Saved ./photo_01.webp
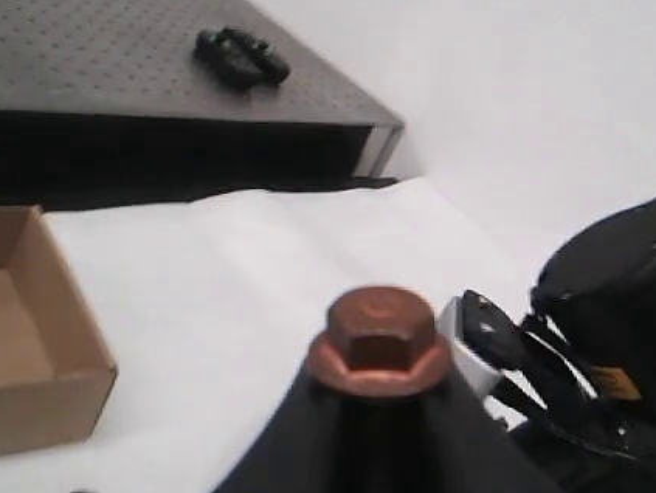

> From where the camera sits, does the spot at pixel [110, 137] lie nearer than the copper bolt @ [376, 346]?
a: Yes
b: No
b
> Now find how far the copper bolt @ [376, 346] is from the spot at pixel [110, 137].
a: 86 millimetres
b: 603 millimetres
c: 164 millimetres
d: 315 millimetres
b
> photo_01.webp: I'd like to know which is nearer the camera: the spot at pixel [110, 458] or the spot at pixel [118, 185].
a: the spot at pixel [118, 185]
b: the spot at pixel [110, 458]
b
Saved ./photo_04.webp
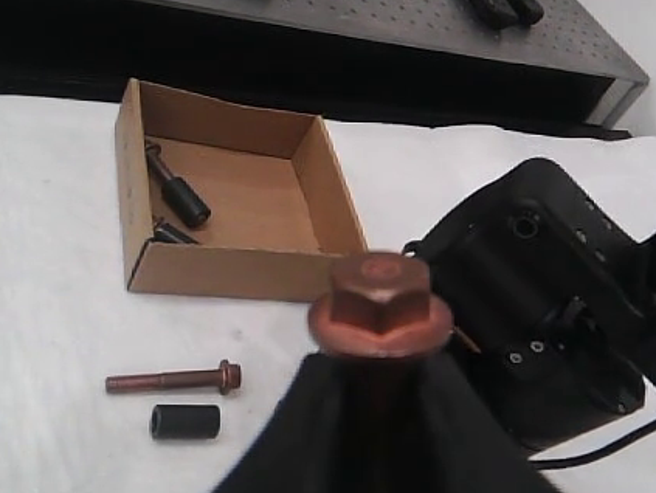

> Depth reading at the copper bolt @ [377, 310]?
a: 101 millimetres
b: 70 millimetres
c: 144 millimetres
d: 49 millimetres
a
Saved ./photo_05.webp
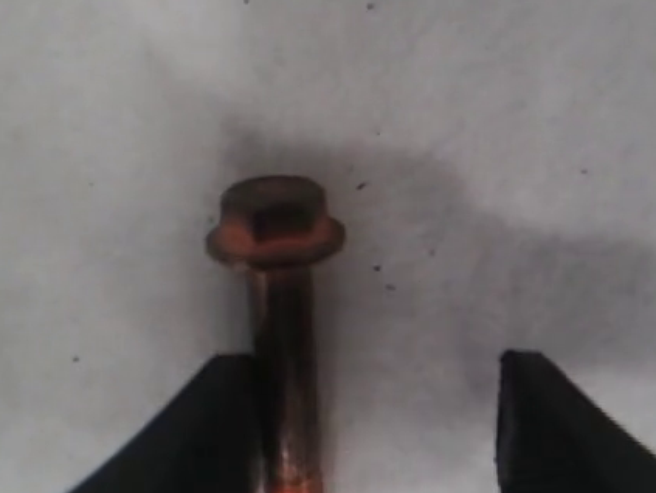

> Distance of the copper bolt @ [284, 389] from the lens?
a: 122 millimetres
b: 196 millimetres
a
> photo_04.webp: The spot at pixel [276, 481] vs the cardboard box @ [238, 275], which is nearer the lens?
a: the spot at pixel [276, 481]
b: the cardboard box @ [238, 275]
a
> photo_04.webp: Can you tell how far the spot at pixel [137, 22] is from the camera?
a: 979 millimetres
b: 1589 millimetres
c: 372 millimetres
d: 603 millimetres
d
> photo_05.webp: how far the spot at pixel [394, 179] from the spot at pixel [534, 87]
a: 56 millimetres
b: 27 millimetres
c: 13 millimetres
b
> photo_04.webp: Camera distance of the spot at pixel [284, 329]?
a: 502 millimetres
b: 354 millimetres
a
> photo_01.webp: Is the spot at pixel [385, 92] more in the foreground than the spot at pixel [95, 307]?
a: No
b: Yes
a
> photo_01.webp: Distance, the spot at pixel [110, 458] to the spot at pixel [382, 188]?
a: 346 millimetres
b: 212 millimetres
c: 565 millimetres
c
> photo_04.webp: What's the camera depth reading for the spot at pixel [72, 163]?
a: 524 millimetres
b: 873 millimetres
a
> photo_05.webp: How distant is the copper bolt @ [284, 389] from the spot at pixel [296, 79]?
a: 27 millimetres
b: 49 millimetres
b
